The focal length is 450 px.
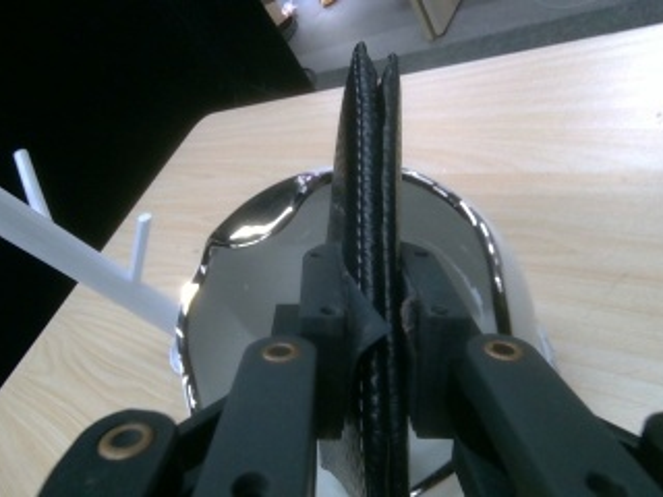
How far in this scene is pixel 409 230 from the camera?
0.190 meters

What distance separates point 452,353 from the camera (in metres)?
0.077

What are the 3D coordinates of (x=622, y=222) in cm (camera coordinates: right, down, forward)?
(14.5, -1.3, 22.5)

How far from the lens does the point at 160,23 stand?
112.5 centimetres

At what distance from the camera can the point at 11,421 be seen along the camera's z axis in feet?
1.361

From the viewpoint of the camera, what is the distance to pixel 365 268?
0.093 meters

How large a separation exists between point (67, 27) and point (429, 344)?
3.894ft

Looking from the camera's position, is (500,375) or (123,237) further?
(123,237)

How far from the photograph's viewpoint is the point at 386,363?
0.083 metres

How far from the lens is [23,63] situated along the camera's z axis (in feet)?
3.010

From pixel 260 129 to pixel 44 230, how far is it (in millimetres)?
297

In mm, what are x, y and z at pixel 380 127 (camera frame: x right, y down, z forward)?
(12, -30, 113)

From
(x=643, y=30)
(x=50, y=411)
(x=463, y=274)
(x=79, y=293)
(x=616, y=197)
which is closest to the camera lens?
(x=463, y=274)

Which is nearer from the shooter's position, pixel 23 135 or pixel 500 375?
pixel 500 375

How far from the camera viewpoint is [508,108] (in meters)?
0.313

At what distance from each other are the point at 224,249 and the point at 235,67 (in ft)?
4.143

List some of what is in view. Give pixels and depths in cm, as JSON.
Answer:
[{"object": "wallet", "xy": [361, 156], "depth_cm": 10.8}]

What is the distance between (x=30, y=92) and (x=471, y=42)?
1.352 metres
